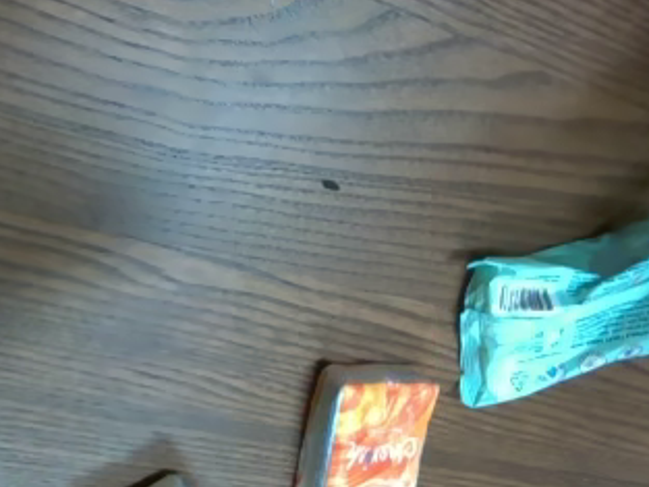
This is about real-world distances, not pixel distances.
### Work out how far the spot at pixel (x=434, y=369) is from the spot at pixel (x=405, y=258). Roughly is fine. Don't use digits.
Six centimetres

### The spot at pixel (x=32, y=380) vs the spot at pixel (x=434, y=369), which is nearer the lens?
The spot at pixel (x=32, y=380)

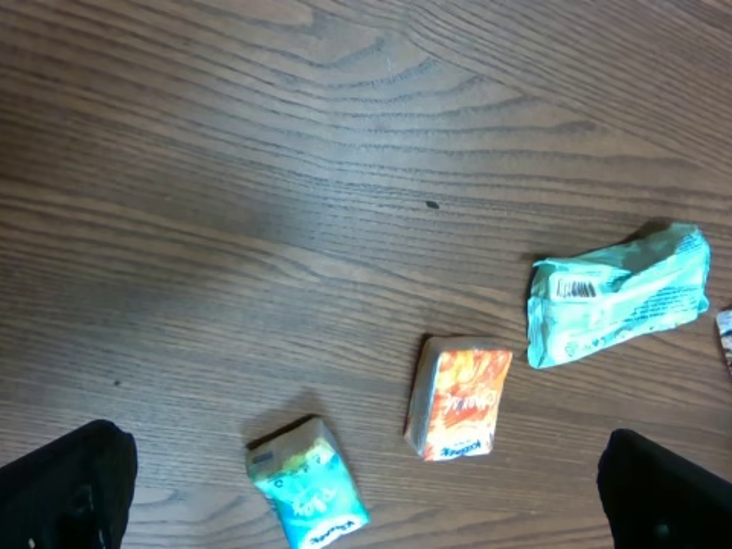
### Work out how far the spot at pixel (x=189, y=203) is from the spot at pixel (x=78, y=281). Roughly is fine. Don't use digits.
Seven centimetres

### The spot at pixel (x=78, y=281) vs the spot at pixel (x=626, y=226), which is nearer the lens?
The spot at pixel (x=78, y=281)

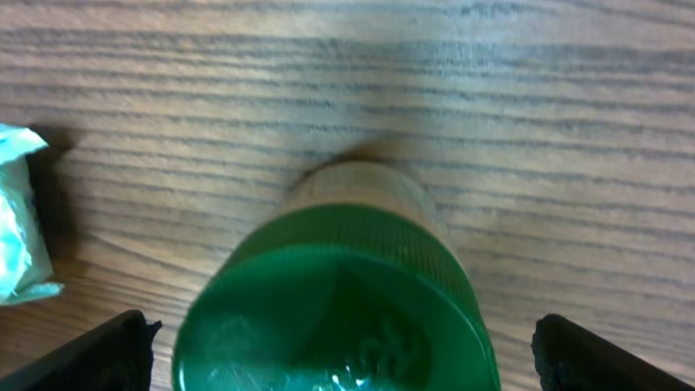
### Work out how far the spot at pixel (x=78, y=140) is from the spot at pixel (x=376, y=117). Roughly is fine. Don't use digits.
Twelve centimetres

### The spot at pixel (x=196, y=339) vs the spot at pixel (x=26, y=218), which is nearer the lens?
The spot at pixel (x=196, y=339)

